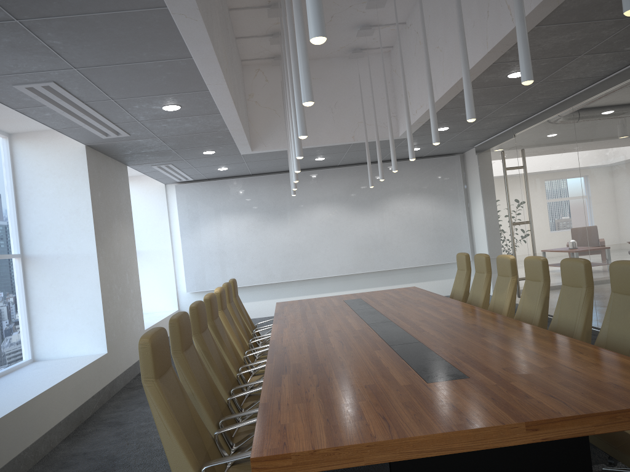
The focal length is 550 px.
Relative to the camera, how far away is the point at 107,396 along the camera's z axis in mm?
7340

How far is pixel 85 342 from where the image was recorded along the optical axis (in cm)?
752

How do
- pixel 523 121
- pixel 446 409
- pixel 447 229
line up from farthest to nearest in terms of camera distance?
pixel 447 229, pixel 523 121, pixel 446 409

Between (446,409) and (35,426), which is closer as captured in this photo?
(446,409)

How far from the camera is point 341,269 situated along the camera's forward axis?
12532 millimetres

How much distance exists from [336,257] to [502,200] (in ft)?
12.6

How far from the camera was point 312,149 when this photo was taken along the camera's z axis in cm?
1004

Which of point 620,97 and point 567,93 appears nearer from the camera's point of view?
point 620,97

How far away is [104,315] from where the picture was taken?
24.9 ft

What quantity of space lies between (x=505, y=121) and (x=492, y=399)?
7481mm

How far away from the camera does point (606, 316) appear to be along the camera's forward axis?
14.5ft

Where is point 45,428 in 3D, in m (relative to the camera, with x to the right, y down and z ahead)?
(-2.72, 1.94, 5.51)

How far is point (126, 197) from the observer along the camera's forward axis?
9.30 m

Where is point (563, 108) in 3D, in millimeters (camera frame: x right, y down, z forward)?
(3704, -1900, 8120)

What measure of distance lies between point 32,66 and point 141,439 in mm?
3693

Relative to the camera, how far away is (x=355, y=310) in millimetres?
6878

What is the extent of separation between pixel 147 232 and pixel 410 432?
10887mm

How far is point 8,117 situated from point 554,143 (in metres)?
7.74

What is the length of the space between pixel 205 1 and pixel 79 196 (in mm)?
4286

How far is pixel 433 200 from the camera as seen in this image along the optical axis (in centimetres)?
1267

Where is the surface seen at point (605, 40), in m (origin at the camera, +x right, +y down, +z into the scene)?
(2.92, -1.96, 5.48)

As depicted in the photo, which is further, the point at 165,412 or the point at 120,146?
the point at 120,146

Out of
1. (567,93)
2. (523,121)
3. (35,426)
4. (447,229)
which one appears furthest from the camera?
(447,229)
